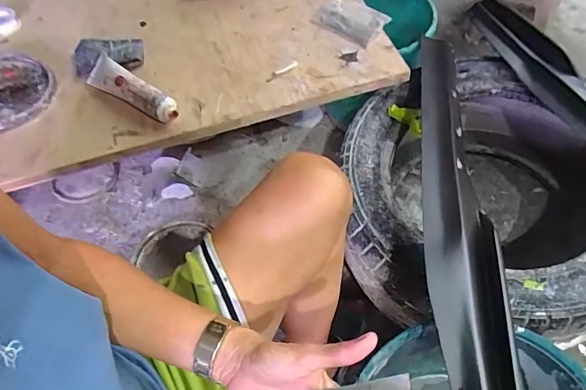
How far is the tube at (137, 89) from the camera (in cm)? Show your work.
Endpoints: (93, 67), (178, 115)
Actual size ~ 14.4 cm
Size in the image = sqrt((178 - 93)**2 + (115 - 67)**2) = 98 px
Focal length ~ 430 px
Distance from the camera = focal length * actual size / size in the image = 430 * 14.4 / 98 = 63.2 cm
